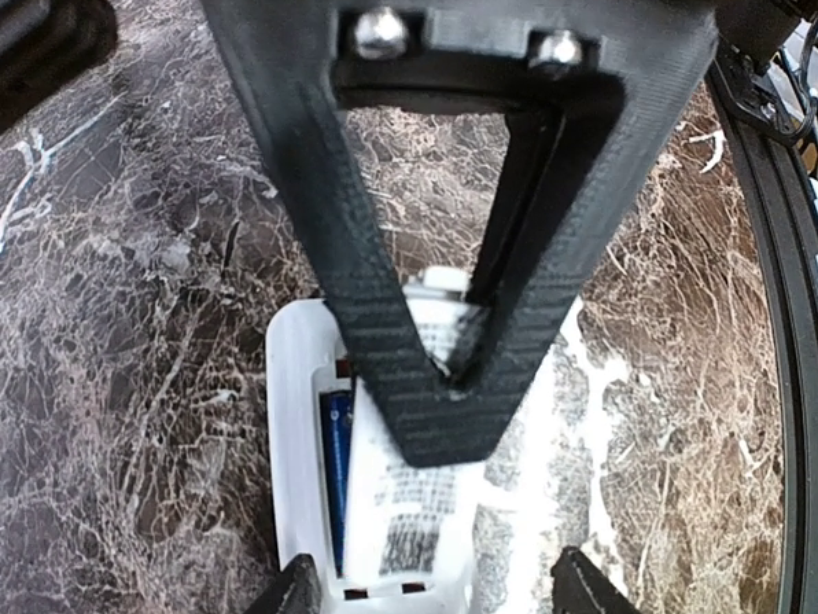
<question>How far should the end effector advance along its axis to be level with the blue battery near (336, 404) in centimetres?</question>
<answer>3.2</answer>
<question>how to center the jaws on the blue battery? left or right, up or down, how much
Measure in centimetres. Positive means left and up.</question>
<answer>[2.5, 2.4]</answer>
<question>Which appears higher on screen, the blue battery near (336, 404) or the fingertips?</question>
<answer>the blue battery near (336, 404)</answer>
